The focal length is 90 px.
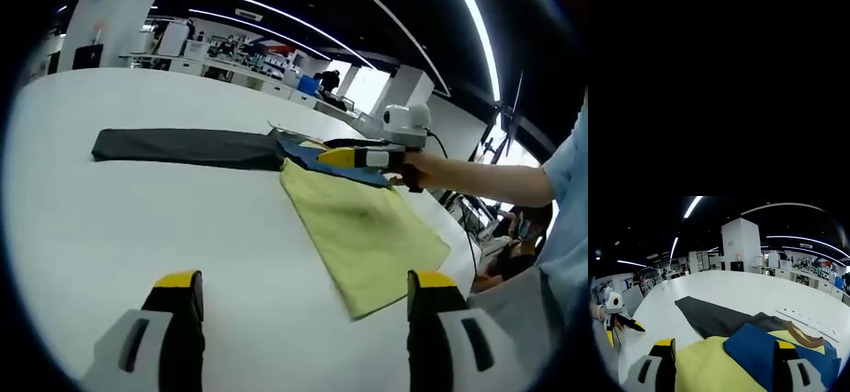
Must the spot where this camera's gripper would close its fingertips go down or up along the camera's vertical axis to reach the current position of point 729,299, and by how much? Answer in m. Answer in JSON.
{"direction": "up", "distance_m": 0.058}

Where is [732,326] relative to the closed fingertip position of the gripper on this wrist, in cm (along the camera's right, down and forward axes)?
(1.0, 1.1, 8.3)

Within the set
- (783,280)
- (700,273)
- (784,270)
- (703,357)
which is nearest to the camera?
(703,357)

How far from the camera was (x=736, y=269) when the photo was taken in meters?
2.43

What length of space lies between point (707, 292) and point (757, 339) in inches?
14.21

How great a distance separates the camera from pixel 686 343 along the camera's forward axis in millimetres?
170

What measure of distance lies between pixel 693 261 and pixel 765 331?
241.26 inches

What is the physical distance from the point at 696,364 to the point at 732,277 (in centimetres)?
75.3

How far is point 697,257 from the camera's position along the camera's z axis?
5288 mm

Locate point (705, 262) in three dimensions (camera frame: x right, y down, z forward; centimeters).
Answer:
(-122.7, -256.6, 542.1)

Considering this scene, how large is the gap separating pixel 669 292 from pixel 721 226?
12.072 ft

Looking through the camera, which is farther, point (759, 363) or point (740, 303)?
point (740, 303)

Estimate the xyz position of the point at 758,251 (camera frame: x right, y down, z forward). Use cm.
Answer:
(108.8, -156.2, 224.9)

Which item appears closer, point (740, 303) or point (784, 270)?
point (740, 303)

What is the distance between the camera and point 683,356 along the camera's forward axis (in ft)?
0.44

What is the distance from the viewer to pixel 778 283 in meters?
0.53

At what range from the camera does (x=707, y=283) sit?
0.65 meters

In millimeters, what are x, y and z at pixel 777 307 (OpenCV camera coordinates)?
(193, 29, 267)

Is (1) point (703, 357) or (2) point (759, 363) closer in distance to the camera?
(2) point (759, 363)

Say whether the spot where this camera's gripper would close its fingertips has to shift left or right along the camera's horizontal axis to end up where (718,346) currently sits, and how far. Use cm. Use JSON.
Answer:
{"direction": "left", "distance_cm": 2.1}

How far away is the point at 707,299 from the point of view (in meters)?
0.38

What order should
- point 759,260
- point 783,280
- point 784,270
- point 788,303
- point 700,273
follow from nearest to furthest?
point 788,303 < point 783,280 < point 700,273 < point 784,270 < point 759,260

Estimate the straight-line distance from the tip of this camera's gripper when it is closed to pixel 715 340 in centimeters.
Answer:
5.5

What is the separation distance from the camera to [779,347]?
0.07 m

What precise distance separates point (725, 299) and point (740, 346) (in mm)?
246

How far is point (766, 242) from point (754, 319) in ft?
18.73

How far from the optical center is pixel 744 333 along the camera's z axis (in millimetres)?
172
